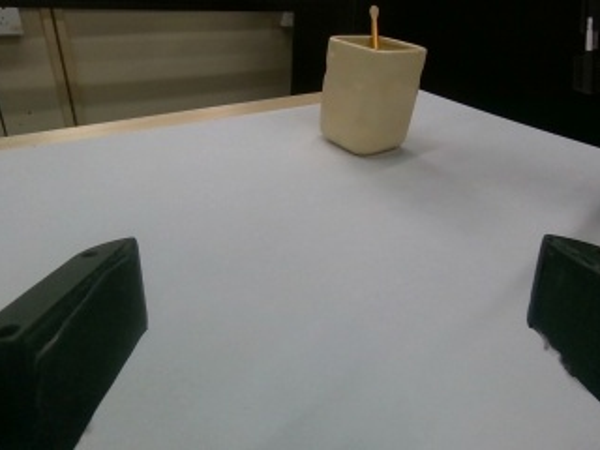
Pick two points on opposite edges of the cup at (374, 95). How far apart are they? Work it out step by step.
Actual size ≈ 9.7 cm
Endpoints: (322, 89), (413, 101)
Apparent size = √((413 - 322)² + (101 - 89)²) = 92 px
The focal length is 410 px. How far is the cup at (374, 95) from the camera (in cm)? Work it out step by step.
Distance = focal length · actual size / apparent size = 410 · 9.7 / 92 = 43.2 cm
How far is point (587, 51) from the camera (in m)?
0.26
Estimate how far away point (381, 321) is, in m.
0.24
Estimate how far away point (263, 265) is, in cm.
27.3
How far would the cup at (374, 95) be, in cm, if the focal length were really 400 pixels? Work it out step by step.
Distance = focal length · actual size / apparent size = 400 · 9.7 / 92 = 42.2 cm
